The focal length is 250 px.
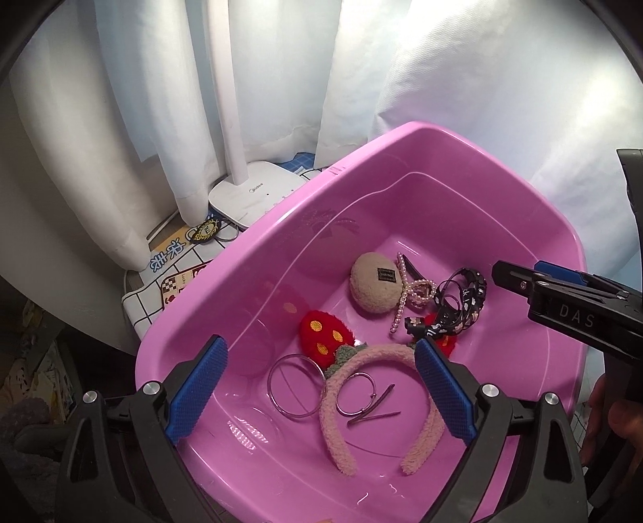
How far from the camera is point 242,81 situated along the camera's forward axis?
260mm

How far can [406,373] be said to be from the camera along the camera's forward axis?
262 mm

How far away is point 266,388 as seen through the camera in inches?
9.77

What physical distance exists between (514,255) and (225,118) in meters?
0.424

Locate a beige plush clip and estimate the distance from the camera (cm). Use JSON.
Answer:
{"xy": [376, 286], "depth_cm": 27.9}

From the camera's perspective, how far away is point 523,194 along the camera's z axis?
199 millimetres

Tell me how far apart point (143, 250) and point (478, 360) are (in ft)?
1.656

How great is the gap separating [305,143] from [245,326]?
0.397 meters

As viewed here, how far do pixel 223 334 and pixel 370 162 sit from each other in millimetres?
168

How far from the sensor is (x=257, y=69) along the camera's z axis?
0.256 metres

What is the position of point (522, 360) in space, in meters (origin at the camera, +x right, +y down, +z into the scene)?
(0.200, 0.095, 0.170)

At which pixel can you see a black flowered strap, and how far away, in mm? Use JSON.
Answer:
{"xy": [462, 310], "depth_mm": 267}

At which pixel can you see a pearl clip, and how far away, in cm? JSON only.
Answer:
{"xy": [402, 298], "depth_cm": 28.7}

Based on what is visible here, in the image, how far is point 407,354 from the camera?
249mm

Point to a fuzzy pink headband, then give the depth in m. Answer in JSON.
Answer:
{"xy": [329, 408], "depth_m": 0.208}

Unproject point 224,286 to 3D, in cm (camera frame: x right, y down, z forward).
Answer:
(-5.1, 1.3, 12.3)

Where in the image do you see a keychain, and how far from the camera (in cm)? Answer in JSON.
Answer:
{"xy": [206, 231], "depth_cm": 35.7}

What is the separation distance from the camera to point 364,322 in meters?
0.296

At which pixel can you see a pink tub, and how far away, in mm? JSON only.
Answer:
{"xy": [426, 145], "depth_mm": 240}

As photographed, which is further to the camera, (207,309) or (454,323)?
(454,323)

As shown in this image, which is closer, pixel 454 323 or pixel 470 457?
pixel 470 457

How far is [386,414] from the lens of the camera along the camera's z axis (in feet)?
0.777

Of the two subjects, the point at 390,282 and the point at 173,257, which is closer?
the point at 390,282
